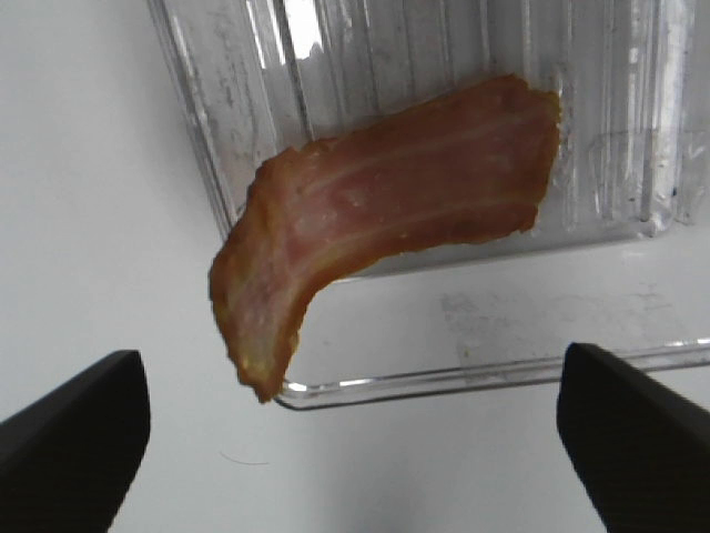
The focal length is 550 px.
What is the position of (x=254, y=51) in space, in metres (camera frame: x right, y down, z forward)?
(-0.028, -0.053, 0.154)

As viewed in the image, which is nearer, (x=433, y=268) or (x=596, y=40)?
(x=596, y=40)

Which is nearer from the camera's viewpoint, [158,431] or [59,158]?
[59,158]

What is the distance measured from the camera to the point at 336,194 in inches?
6.42

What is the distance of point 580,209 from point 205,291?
0.416 feet

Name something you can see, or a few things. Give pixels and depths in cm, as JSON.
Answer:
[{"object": "bacon", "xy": [388, 212], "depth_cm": 16.7}]

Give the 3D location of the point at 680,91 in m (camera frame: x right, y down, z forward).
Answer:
(0.093, -0.043, 0.156)

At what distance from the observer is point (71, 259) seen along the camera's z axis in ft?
0.609

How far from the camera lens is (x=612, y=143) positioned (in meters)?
0.163

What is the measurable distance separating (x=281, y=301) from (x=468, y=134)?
0.234ft

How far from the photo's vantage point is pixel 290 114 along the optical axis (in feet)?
0.528

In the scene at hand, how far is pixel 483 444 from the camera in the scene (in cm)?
22.1

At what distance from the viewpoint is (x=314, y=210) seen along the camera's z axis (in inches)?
6.38

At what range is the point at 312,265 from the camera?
164 millimetres

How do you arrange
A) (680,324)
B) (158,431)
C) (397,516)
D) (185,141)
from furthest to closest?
(397,516) → (158,431) → (185,141) → (680,324)

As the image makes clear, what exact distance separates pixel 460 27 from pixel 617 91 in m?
0.049

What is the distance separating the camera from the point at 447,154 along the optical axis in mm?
160

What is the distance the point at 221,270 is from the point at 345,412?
0.400 ft
